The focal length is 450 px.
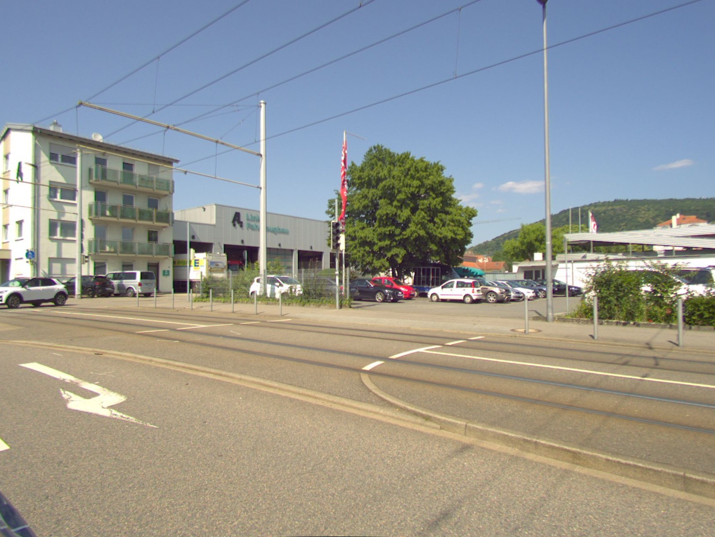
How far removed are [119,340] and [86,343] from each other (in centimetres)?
69

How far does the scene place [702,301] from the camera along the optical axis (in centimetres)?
1118

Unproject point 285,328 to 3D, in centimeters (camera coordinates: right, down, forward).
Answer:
(-204, 166, 1259)

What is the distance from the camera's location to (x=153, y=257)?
37.1 meters

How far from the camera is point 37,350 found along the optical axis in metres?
9.23

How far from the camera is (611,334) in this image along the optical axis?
10639 mm

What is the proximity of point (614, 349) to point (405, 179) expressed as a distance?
26.5 m

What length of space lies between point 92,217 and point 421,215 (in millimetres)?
24960

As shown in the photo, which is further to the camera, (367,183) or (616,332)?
(367,183)

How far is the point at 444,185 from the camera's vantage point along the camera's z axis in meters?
34.5

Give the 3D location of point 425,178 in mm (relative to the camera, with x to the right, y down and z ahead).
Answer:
(5351, -6877, 35431)

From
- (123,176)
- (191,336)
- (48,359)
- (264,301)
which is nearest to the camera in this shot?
(48,359)

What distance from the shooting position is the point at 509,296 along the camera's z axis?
97.0 feet

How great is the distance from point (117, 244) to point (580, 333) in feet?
115

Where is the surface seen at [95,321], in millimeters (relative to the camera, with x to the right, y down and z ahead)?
(-8946, 1760, 14833)

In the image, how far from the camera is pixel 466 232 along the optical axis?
115ft

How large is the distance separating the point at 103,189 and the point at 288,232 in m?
21.0

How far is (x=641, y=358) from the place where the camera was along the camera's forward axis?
7.68m

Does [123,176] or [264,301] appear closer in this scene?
[264,301]

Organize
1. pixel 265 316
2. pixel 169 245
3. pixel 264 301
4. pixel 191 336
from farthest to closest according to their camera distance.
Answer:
pixel 169 245 > pixel 264 301 > pixel 265 316 > pixel 191 336

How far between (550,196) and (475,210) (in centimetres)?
2313

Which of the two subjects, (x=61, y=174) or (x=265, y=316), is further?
(x=61, y=174)

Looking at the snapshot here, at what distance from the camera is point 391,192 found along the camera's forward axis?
1322 inches
